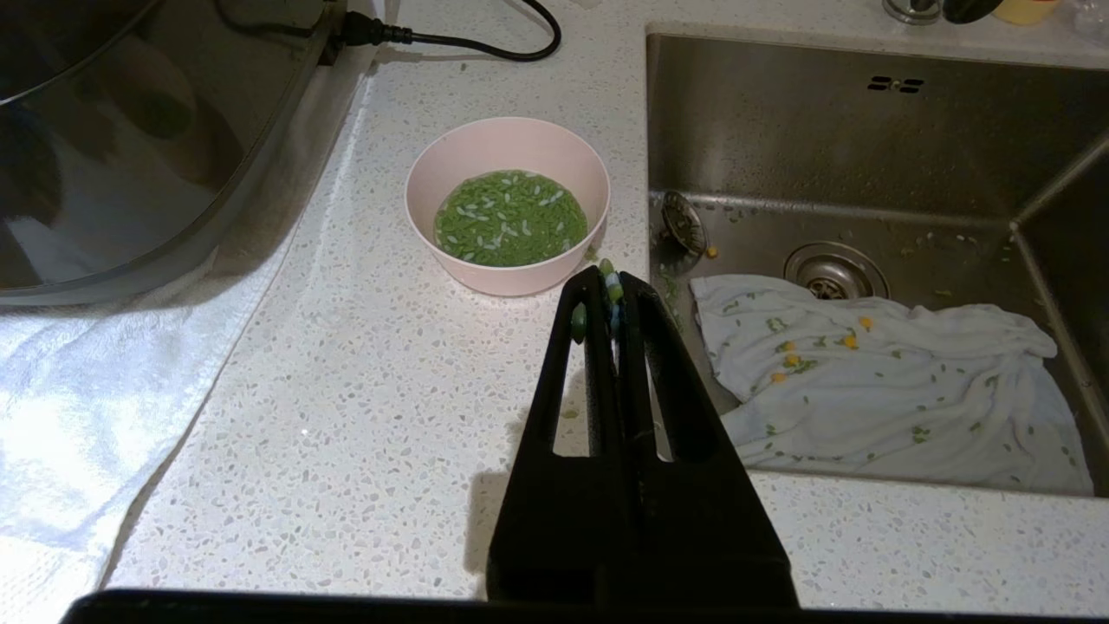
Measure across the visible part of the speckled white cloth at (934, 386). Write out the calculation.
Physical size ≈ 35.9 cm
Opposite edges: (713, 368), (1065, 398)
Size in pixels = √((1065 - 713)² + (398 - 368)²) = 353 px
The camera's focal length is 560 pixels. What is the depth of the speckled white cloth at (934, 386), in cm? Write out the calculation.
Depth = focal length × physical size / size in pixels = 560 × 35.9 / 353 = 57.0 cm
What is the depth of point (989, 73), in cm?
52.6
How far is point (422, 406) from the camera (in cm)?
30.8
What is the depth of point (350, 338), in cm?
33.0
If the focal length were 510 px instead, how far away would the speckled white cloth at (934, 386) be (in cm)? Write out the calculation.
Depth = focal length × physical size / size in pixels = 510 × 35.9 / 353 = 51.9 cm
